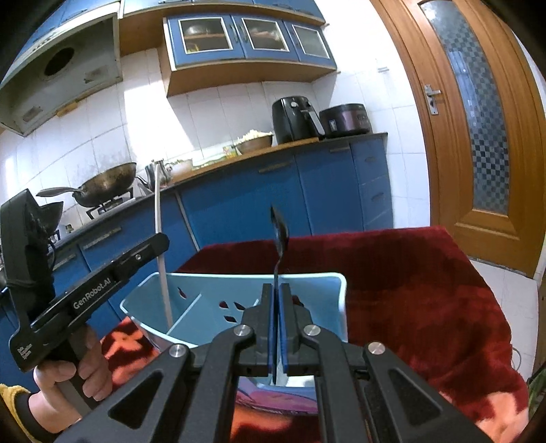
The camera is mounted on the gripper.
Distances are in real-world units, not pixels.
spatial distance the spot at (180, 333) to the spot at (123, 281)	0.06 m
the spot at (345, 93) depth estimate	1.17 m
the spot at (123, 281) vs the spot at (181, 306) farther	the spot at (181, 306)
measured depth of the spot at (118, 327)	0.28 m
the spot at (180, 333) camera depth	0.15 m
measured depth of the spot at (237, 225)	0.72 m
